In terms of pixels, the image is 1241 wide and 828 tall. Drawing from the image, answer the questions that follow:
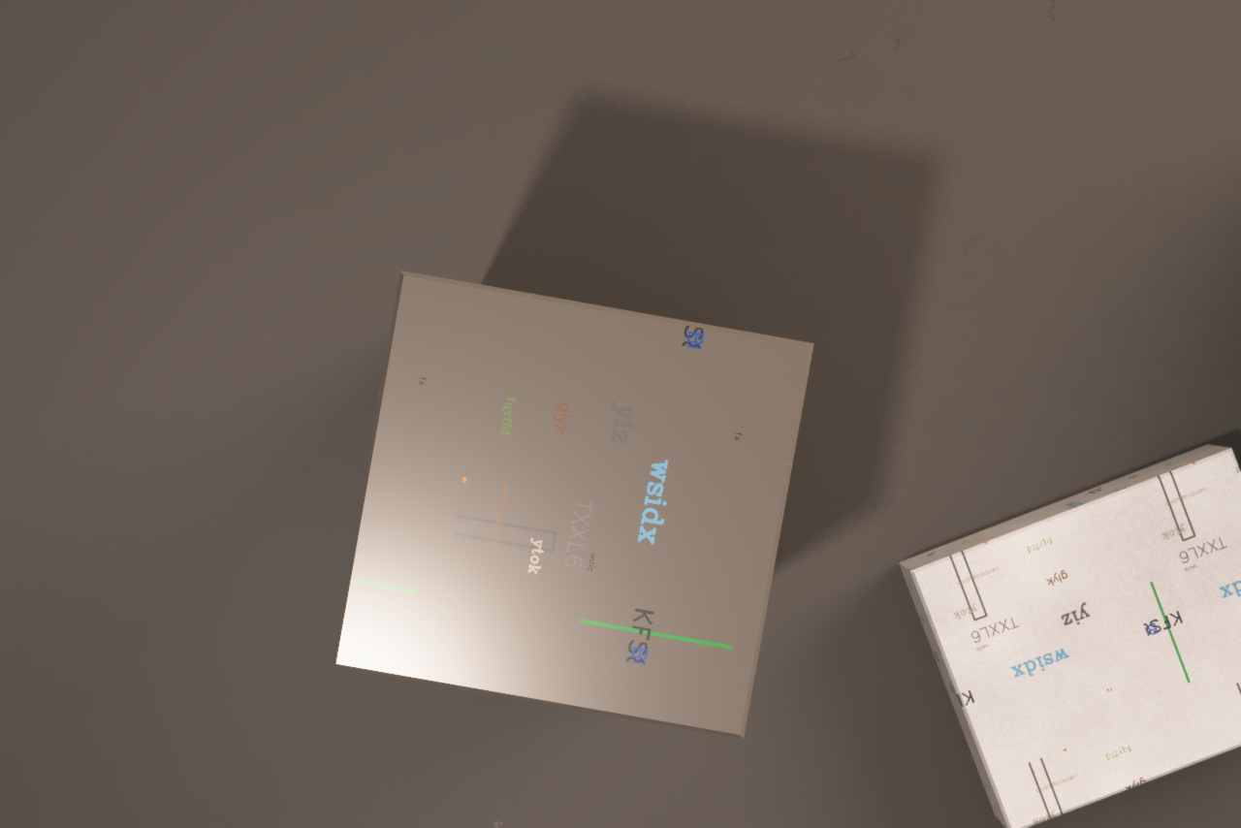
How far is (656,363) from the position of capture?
433 mm

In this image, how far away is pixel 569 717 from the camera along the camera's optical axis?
2.118 ft

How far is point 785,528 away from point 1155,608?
0.095 m

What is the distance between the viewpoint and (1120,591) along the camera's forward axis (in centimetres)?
61.7

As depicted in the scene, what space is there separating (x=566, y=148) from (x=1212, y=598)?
19.7 cm

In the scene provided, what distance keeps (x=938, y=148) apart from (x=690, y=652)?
24.5cm

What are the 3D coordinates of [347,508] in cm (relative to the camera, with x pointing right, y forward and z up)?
(-7.0, 64.4, -2.4)

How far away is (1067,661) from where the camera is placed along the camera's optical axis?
61.8 cm

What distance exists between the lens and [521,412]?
433 millimetres

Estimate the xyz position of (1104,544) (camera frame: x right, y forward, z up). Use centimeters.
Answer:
(11.9, 61.7, -3.2)

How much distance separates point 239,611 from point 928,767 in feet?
0.596

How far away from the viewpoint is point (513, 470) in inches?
17.06

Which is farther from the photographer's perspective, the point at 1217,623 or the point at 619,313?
the point at 1217,623

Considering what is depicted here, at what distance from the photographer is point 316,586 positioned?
645mm

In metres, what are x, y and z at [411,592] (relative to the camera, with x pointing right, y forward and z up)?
(-0.036, 0.434, -0.031)

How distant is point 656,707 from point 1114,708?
218 mm

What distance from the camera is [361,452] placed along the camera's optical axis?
64.4 cm

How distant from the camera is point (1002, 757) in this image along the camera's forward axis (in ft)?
2.029

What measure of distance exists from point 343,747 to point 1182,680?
21.2 centimetres

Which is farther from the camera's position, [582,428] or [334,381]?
[334,381]
